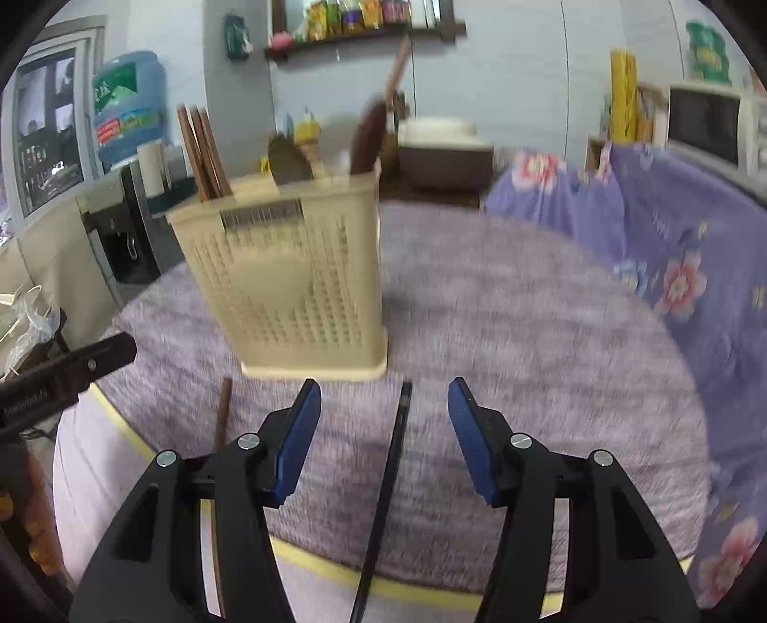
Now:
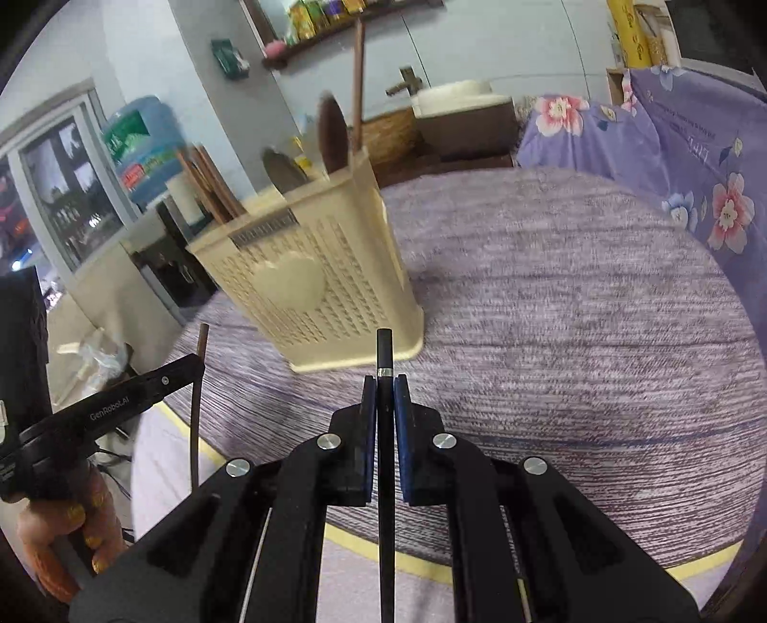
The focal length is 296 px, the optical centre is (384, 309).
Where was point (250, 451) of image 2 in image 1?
[191, 454]
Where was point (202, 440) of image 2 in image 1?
[135, 432]
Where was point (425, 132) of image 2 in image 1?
[403, 160]
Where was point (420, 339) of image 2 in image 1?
[384, 360]
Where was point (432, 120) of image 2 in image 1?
[413, 150]
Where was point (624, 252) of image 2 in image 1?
[582, 307]
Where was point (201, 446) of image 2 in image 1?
[134, 439]
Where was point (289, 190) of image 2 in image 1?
[288, 183]
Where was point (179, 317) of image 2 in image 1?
[114, 293]
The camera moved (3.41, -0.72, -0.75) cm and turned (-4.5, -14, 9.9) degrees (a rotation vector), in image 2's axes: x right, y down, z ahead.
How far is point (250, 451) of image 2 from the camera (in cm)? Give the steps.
Same point in image 1: (191, 454)
Lens distortion: too large to triangulate
Depth by eye ≈ 21.8 cm
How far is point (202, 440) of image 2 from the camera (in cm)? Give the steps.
Same point in image 1: (135, 432)
Lens distortion: too large to triangulate
Depth by eye ≈ 24.6 cm
